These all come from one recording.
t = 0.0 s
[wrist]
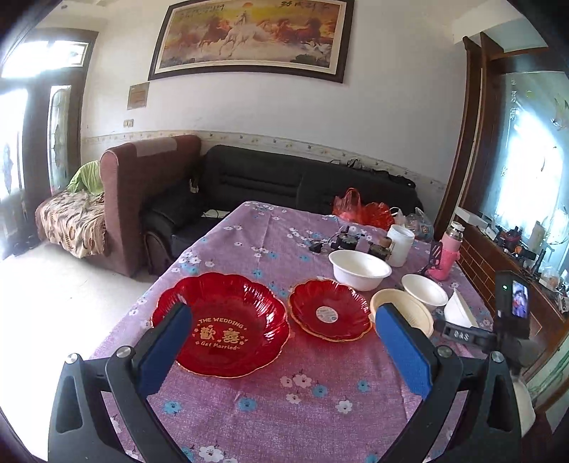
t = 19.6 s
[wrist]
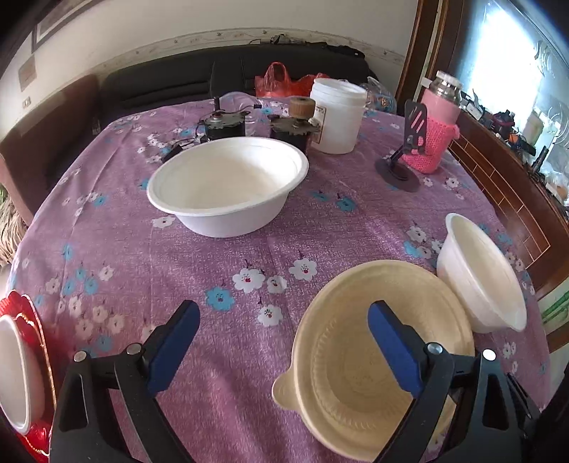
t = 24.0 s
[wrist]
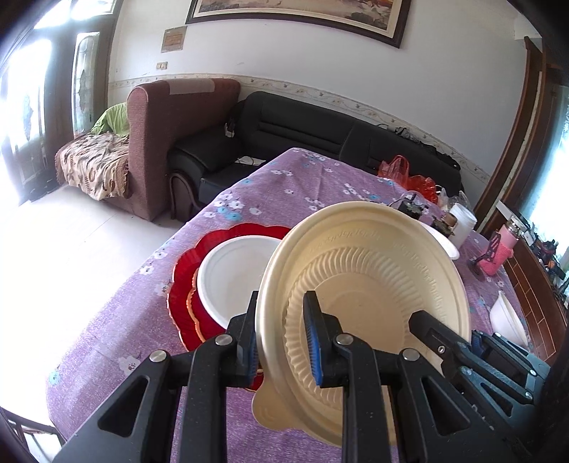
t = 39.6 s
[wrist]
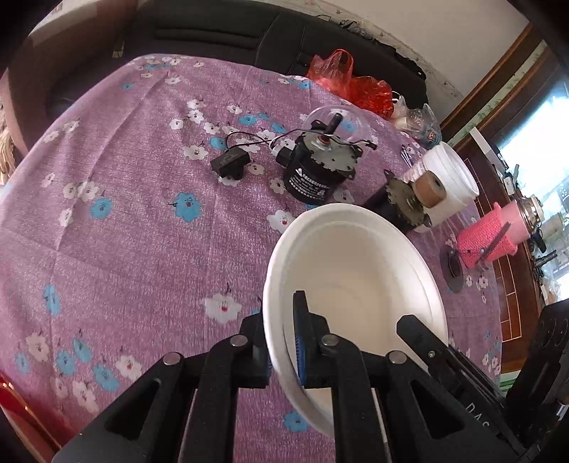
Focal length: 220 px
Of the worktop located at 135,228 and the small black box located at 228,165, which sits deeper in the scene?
small black box

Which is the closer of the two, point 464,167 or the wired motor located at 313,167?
wired motor located at 313,167

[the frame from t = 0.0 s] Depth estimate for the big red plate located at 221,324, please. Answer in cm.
33.1

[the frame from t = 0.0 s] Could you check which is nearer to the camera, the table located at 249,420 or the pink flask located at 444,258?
table

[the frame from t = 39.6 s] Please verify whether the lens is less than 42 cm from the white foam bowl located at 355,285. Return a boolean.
true

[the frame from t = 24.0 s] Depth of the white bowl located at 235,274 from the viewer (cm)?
22.0

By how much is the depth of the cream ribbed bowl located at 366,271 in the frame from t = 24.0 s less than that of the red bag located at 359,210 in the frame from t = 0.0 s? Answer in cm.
113.4

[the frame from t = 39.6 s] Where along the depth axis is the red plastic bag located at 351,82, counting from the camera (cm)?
71.7

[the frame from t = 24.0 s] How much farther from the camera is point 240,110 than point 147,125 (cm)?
56.3

